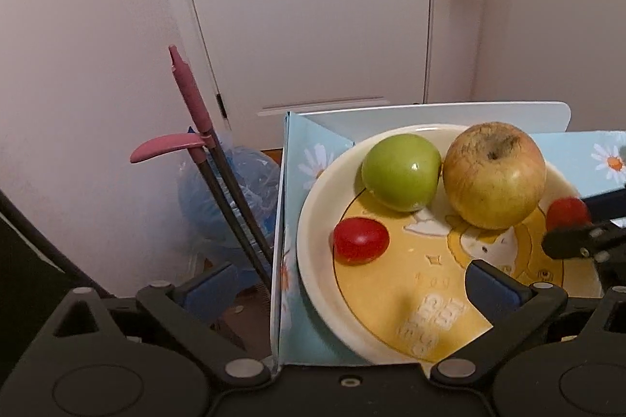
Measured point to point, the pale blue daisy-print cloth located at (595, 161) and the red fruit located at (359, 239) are 9.9 inches apart.
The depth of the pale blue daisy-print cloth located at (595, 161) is 11.6 inches.
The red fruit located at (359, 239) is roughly 1.4 inches across.
